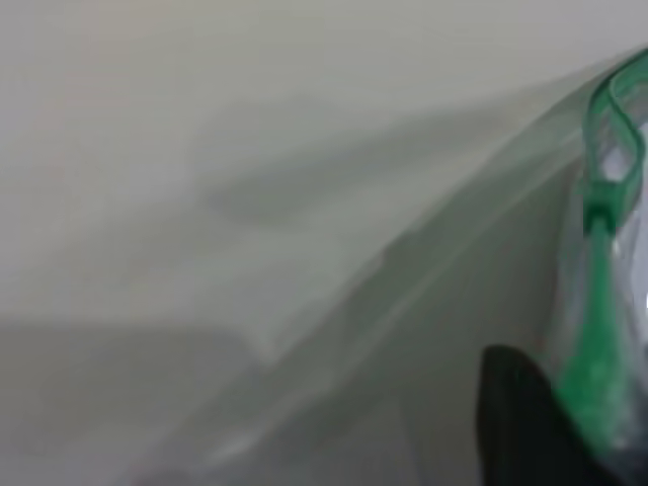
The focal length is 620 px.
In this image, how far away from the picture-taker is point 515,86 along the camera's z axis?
0.160 meters

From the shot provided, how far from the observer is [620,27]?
6.98 inches

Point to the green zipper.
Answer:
(596, 333)

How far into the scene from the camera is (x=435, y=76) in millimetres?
151

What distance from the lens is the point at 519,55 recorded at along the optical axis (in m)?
0.158

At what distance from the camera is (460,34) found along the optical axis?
15.4 centimetres

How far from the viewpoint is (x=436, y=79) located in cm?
15.2
